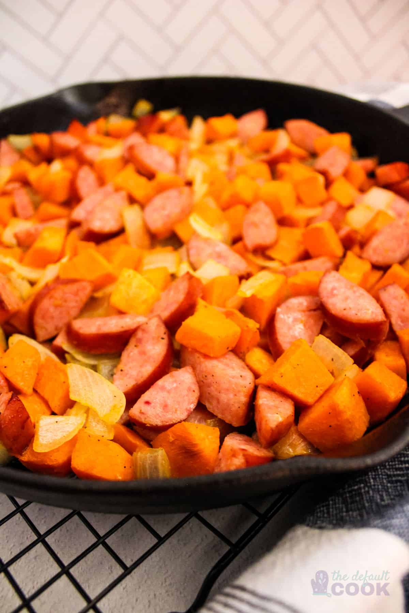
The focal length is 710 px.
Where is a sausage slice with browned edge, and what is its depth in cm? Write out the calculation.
Position in the image: (144, 358)
Endpoints: (125, 396), (162, 321)
Size in pixels = √((162 − 125)² + (396 − 321)²) = 84 px
True size ≈ 3.7 cm
Depth = focal length × true size ÷ size in pixels = 710 × 3.7 ÷ 84 = 31.3 cm
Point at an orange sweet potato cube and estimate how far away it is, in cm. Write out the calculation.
Position in the image: (335, 417)
Endpoints: (309, 441), (359, 393)
Size in pixels = √((359 − 309)² + (441 − 393)²) = 69 px
True size ≈ 2.7 cm
Depth = focal length × true size ÷ size in pixels = 710 × 2.7 ÷ 69 = 27.8 cm
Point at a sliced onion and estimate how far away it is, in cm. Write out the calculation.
Position in the image: (95, 393)
Endpoints: (67, 368), (121, 414)
Size in pixels = √((121 − 67)² + (414 − 368)²) = 71 px
True size ≈ 3.0 cm
Depth = focal length × true size ÷ size in pixels = 710 × 3.0 ÷ 71 = 30.0 cm
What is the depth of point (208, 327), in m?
0.30
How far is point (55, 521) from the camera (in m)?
0.30
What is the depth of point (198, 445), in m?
0.27
